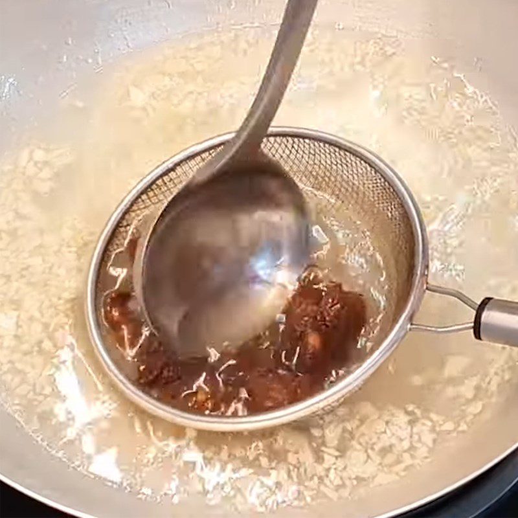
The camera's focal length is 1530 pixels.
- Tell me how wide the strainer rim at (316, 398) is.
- About 16.0 cm.
